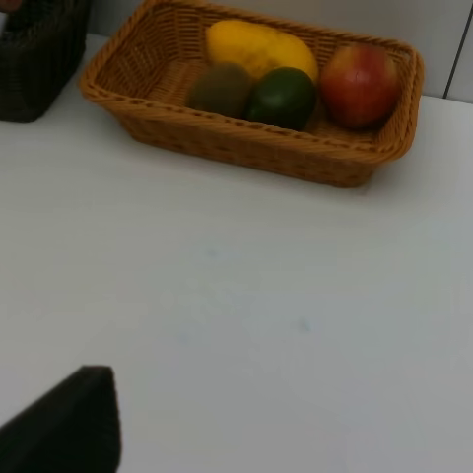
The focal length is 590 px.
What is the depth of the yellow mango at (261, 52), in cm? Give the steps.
Actual size ~ 11.7 cm
Edges: (206, 41), (316, 64)
Size in the image = sqrt((316 - 206)**2 + (64 - 41)**2) = 112 px
Depth = focal length * actual size / size in the image = 590 * 11.7 / 112 = 61.6 cm
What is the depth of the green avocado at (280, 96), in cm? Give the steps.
Actual size ~ 6.1 cm
Edges: (253, 91), (316, 103)
Size in the image = sqrt((316 - 253)**2 + (103 - 91)**2) = 64 px
Depth = focal length * actual size / size in the image = 590 * 6.1 / 64 = 56.2 cm
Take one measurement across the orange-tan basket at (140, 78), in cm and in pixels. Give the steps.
Actual size ~ 30.1 cm
Edges: (95, 57), (416, 123)
Size in the image = sqrt((416 - 95)**2 + (123 - 57)**2) = 328 px
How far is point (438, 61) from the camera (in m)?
0.65
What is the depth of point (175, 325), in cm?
44.1
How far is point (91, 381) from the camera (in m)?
0.11
